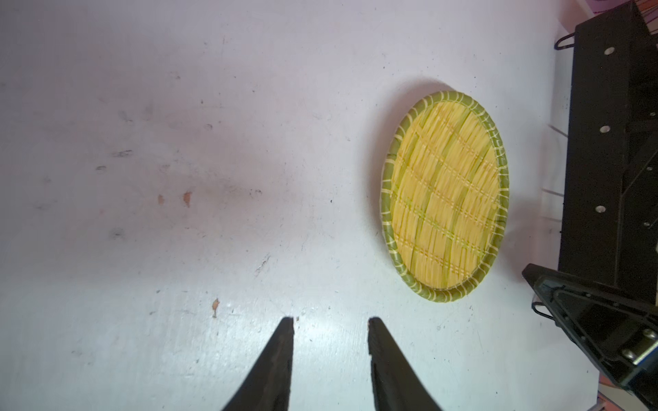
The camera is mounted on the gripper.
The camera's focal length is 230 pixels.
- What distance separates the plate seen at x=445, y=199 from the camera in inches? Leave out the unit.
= 8.8
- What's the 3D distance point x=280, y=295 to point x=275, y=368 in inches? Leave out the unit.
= 3.7
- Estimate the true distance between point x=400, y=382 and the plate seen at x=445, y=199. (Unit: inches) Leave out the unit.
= 7.5
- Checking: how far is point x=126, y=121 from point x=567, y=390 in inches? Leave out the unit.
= 27.3
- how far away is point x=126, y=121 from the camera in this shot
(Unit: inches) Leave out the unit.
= 4.6
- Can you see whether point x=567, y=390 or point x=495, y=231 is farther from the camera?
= point x=567, y=390
